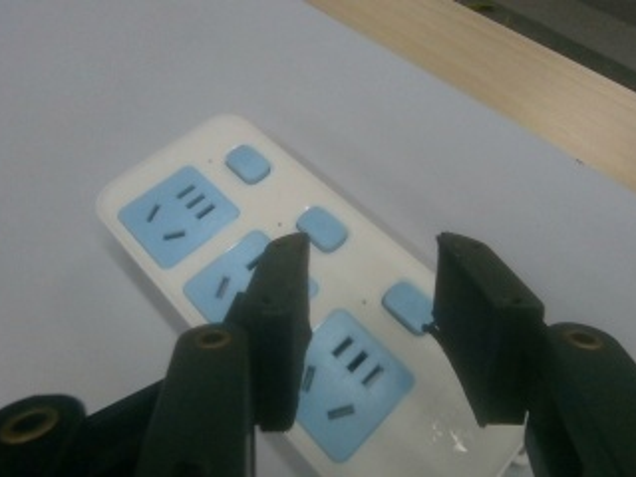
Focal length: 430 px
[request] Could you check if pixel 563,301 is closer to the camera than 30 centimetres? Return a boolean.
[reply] True
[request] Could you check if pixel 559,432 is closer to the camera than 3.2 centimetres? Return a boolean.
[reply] False
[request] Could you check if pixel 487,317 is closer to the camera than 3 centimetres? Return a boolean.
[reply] False
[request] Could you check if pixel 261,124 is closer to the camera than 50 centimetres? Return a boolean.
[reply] True
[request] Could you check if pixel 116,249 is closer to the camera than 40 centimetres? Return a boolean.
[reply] True
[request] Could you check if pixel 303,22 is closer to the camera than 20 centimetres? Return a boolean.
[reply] False
